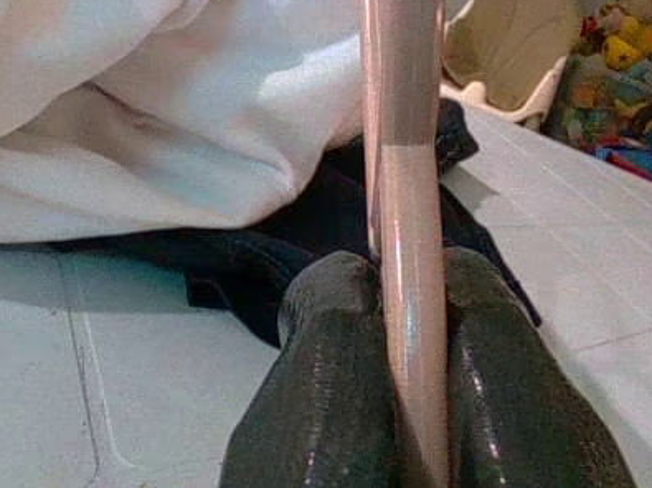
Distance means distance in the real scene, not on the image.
The spot at column 522, row 398 to the spot at column 175, row 317, how far?
Around 17.2 centimetres.
Which is further into the scene, the spot at column 213, row 109 or the spot at column 522, row 398?
The more distant is the spot at column 213, row 109.
I'm trying to figure out if the spot at column 223, row 274 or the spot at column 312, row 416 is closer to the camera. Which?
It looks like the spot at column 312, row 416 is nearer.
need distance the spot at column 159, row 464 to the spot at column 312, row 416
The distance is about 12.5 centimetres.
Quick one: the spot at column 159, row 464 nearer the lens than the spot at column 22, row 251? (Y/N)
Y
